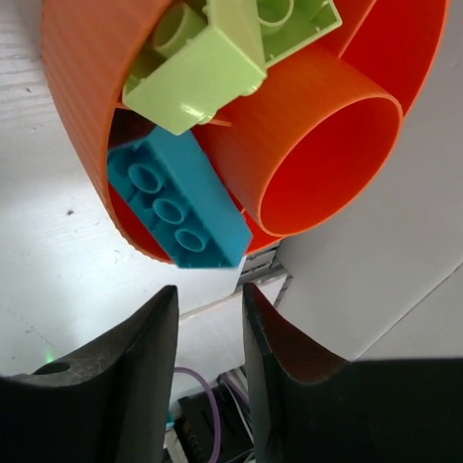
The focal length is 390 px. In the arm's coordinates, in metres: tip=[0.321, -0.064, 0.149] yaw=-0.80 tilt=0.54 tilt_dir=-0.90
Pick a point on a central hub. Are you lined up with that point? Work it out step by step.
Central hub: at (326, 148)
Where the gripper would land: (185, 253)
Gap right in the picture ≈ 0.075 m
Gap up in the picture ≈ 0.018 m
Picture right, in the arm's axes = (cos(yaw), sin(yaw)) = (cos(-0.80), sin(-0.80)) = (0.697, -0.717)
Picture up, in the arm's axes = (-sin(yaw), cos(yaw)) = (0.717, 0.697)
Move = gap right · picture right + gap up · picture up = 0.075 · (0.697, -0.717) + 0.018 · (0.717, 0.697) = (0.065, -0.041) m
Target = tip + move = (0.321, -0.064) + (0.065, -0.041) = (0.386, -0.105) m
Length of the move = √(0.065² + (-0.041)²) = 0.077 m
Lined up (within 0.02 m)? 0.077 ≥ 0.02, so no
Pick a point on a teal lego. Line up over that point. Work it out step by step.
Teal lego: at (177, 208)
Where the gripper would land: (185, 253)
Gap right in the picture ≈ 0.000 m
Gap up in the picture ≈ 0.025 m
Picture right, in the arm's axes = (cos(yaw), sin(yaw)) = (cos(-0.80), sin(-0.80)) = (0.697, -0.717)
Picture up, in the arm's axes = (-sin(yaw), cos(yaw)) = (0.717, 0.697)
Move = gap right · picture right + gap up · picture up = 0.000 · (0.697, -0.717) + 0.025 · (0.717, 0.697) = (0.018, 0.017) m
Target = tip + move = (0.321, -0.064) + (0.018, 0.017) = (0.339, -0.047) m
Length of the move = √(0.018² + 0.017²) = 0.025 m
Already lined up (within 0.02 m)? 0.025 ≥ 0.02, so no
